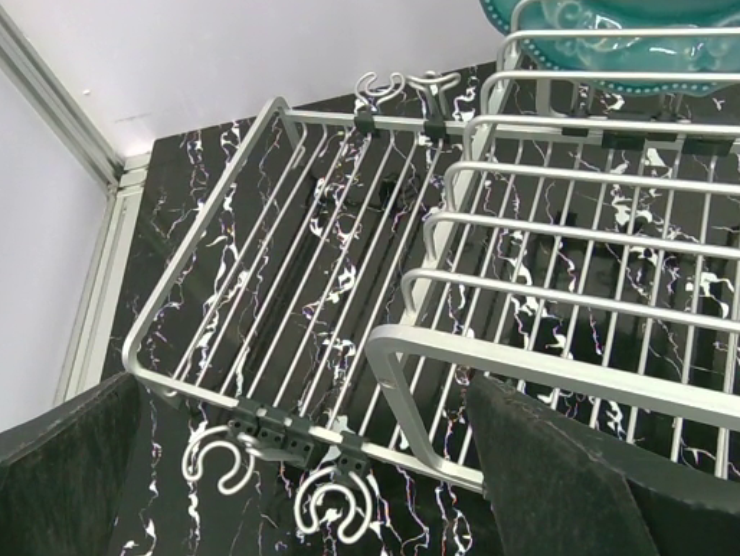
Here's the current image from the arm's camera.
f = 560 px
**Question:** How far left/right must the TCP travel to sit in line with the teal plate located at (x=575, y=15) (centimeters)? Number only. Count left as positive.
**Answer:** -13.6

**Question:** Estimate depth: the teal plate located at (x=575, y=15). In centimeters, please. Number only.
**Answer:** 29.0

